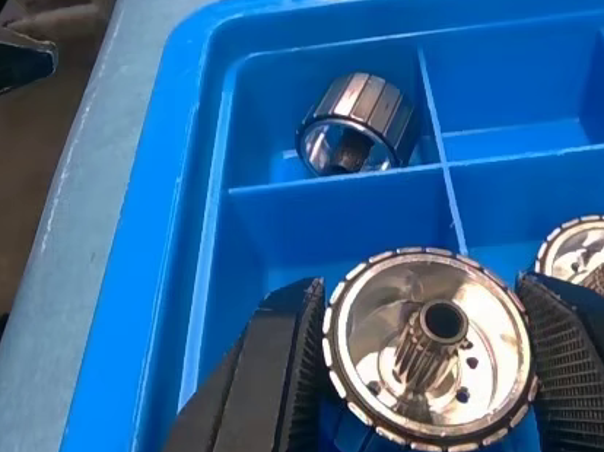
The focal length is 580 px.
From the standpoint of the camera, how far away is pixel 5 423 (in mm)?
161

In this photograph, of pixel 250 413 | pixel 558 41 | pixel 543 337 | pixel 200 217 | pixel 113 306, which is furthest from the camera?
pixel 558 41

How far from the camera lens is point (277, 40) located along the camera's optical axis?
0.551 feet

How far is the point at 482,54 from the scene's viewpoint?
170mm

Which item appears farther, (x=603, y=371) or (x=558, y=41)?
(x=558, y=41)

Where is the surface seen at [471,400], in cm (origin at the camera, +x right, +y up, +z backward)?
(2.6, -2.6, -8.5)

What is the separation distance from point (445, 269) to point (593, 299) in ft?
0.081

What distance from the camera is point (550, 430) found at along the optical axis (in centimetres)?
8.4

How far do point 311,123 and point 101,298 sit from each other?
3.10 inches

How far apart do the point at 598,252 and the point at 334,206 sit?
6.4cm

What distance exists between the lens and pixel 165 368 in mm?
107

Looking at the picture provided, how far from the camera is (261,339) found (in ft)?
0.264

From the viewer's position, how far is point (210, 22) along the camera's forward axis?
16.6 centimetres

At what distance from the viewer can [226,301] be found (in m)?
0.130

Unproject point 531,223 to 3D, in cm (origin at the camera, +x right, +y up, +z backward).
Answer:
(6.3, 0.1, -15.3)

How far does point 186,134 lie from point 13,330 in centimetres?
9.1

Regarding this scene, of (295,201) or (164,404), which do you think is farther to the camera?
(295,201)

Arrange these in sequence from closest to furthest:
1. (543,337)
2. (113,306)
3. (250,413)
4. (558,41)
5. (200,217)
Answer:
(250,413), (543,337), (113,306), (200,217), (558,41)

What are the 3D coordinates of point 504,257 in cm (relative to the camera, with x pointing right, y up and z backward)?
(5.6, -0.9, -15.7)

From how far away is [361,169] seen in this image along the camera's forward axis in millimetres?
166

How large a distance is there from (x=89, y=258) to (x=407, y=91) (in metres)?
0.115

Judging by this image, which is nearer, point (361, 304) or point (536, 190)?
point (361, 304)

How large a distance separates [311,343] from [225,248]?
0.173 ft
